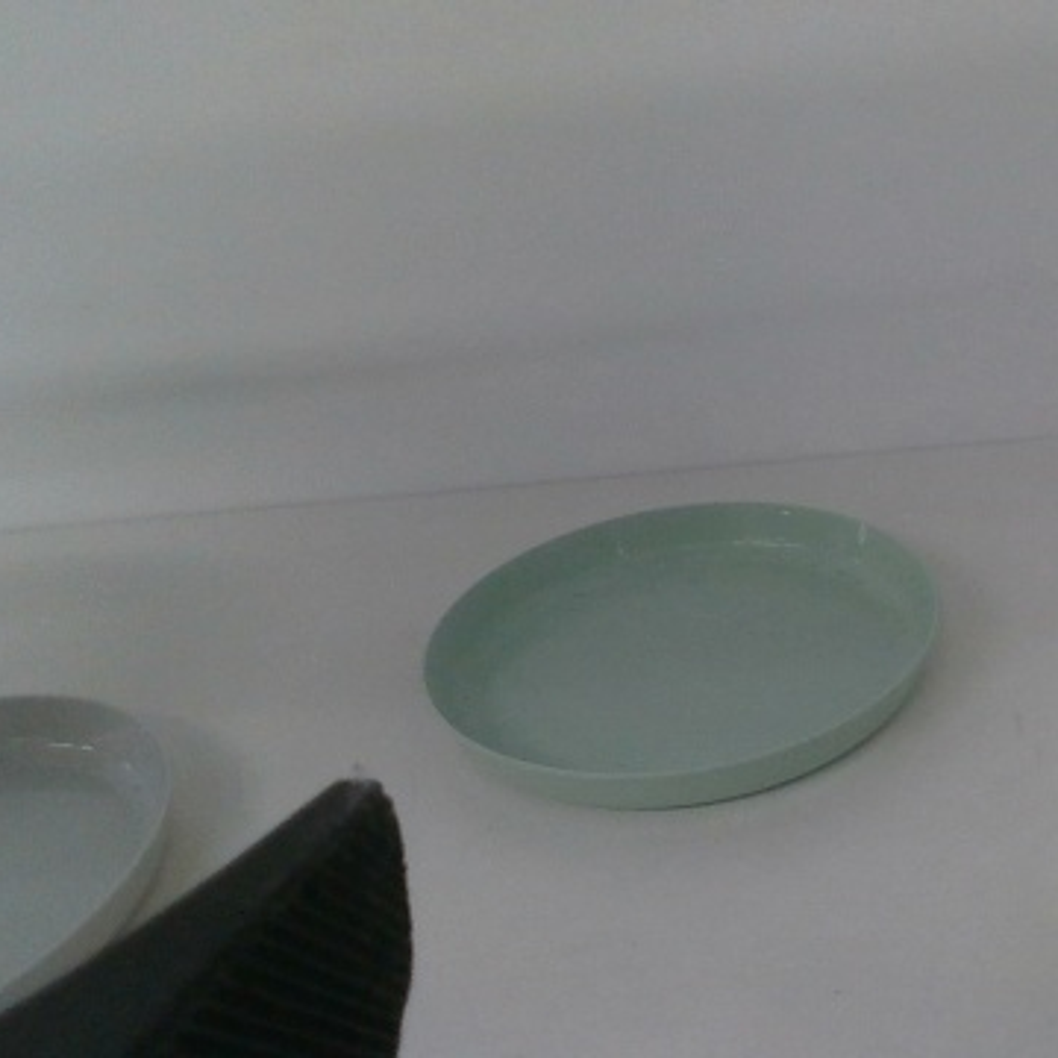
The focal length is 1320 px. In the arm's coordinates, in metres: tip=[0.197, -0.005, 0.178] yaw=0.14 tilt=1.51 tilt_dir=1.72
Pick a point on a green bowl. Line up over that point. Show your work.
Green bowl: at (683, 653)
Where the gripper would land: below the picture
Offset right in the picture ≈ -0.044 m
Offset up in the picture ≈ 0.329 m
Picture right, in the arm's axes = (cos(yaw), sin(yaw)) = (cos(0.14), sin(0.14)) = (0.990, 0.140)
Picture up, in the arm's axes = (-sin(yaw), cos(yaw)) = (-0.140, 0.990)
Move = offset right * picture right + offset up * picture up = -0.044 * (0.990, 0.140) + 0.329 * (-0.140, 0.990) = (-0.090, 0.320) m
New position = tip + move = (0.197, -0.005) + (-0.090, 0.320) = (0.107, 0.315) m
Distance to move = sqrt((-0.090)^2 + 0.320^2) = 0.332 m
Lined up before the move (within 0.02 m)? 0.332 >= 0.02, so no
